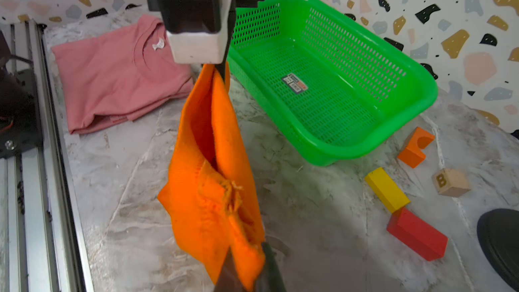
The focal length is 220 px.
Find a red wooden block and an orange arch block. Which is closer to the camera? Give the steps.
Red wooden block: pixel (414, 232), depth ≈ 29.0 cm
Orange arch block: pixel (412, 155), depth ≈ 36.6 cm
Depths: 29.0 < 36.6
Closer to the camera: red wooden block
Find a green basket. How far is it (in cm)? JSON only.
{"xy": [367, 86], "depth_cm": 45.2}
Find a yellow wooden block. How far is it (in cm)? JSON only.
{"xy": [380, 182], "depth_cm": 34.4}
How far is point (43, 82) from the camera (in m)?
0.454
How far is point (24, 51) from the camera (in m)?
0.502
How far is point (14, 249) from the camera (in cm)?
28.3
